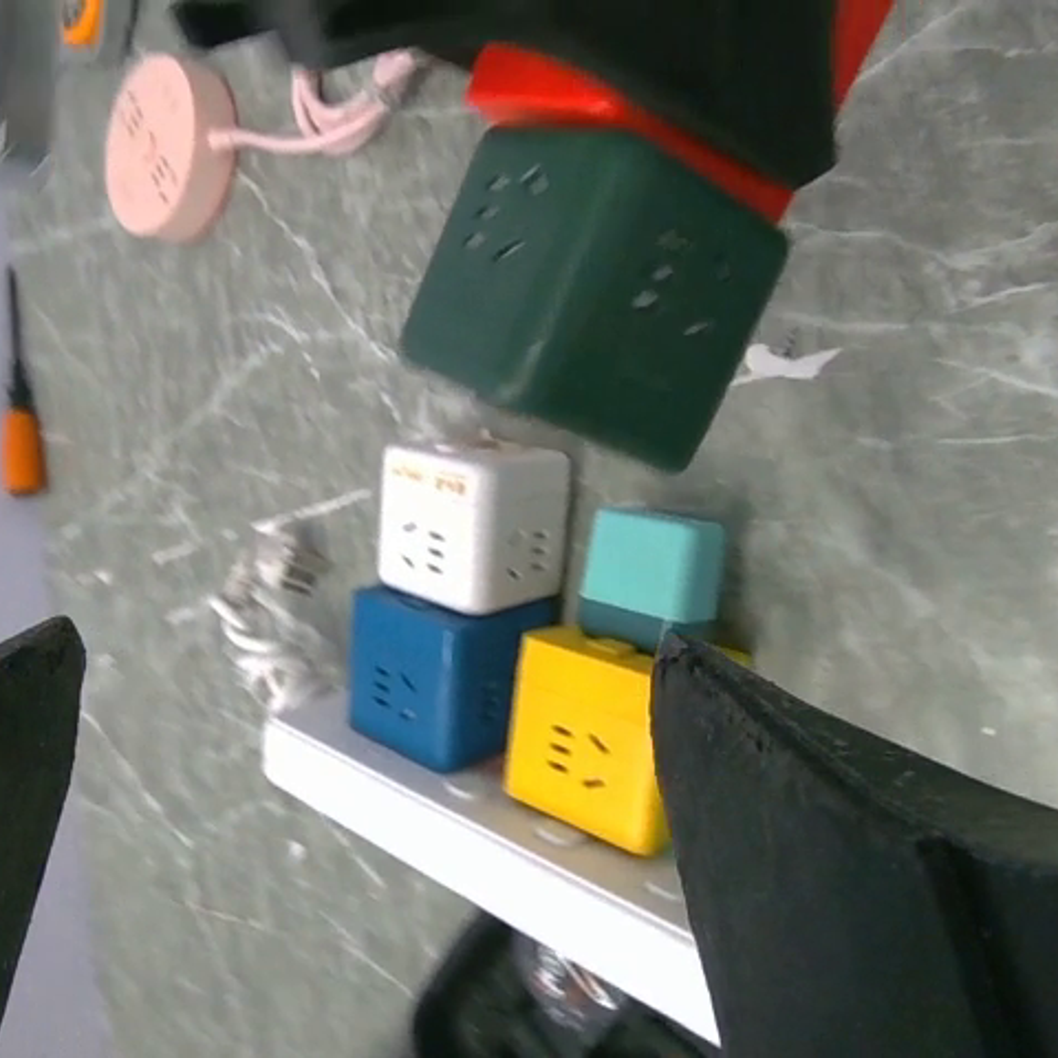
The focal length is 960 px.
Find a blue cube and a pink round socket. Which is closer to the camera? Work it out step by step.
Blue cube: at (430, 655), depth ≈ 35.4 cm
Pink round socket: at (164, 166), depth ≈ 53.9 cm
Depths: 35.4 < 53.9
Closer: blue cube
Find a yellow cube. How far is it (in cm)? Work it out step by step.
Location: (580, 759)
Endpoints: (586, 635), (586, 829)
Size in pixels = 829 - 635 = 194 px
Physical size ≈ 6.4 cm
Distance = focal length * physical size / size in pixels = 960 * 6.4 / 194 = 31.7 cm
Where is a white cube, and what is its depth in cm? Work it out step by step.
Location: (474, 497)
Endpoints: (381, 524), (566, 530)
Size in pixels = sqrt((566 - 381)^2 + (530 - 524)^2) = 185 px
Physical size ≈ 7.3 cm
Distance = focal length * physical size / size in pixels = 960 * 7.3 / 185 = 37.9 cm
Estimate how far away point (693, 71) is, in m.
0.17
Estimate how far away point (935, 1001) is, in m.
0.07
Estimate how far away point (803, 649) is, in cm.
32.0
